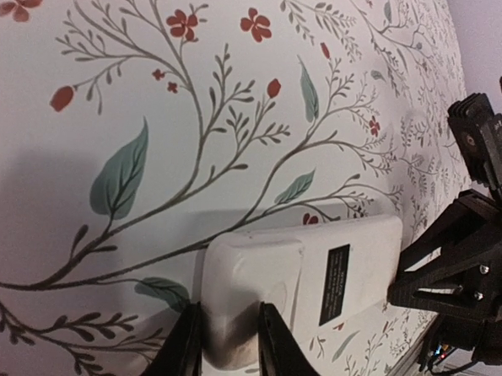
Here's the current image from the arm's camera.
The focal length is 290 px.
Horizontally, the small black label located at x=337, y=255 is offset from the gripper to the right.
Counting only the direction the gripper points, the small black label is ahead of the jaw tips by 2.7 cm.
